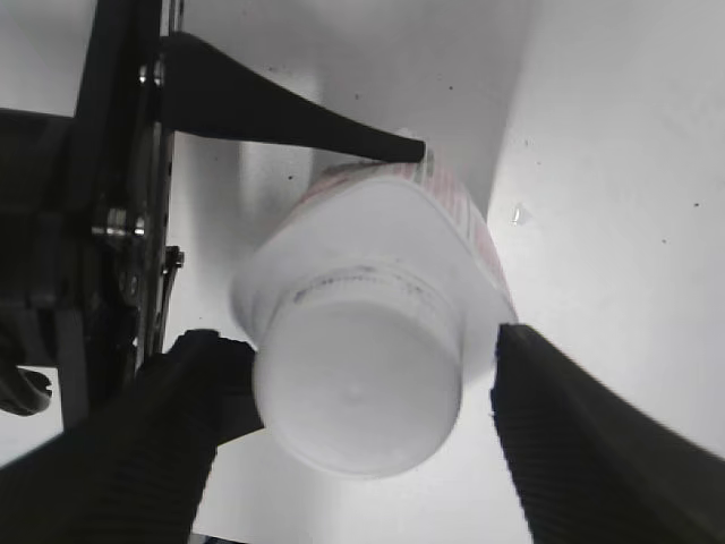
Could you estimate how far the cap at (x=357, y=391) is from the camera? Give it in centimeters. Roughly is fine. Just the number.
11
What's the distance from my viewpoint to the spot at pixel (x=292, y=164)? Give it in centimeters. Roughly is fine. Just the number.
22
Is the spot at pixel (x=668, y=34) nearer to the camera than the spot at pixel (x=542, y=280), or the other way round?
spot at pixel (x=668, y=34)
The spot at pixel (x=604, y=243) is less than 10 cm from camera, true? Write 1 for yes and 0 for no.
0
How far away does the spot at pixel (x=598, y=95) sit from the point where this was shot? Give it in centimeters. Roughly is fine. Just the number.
19
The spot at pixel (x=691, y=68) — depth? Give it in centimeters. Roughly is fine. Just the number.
18
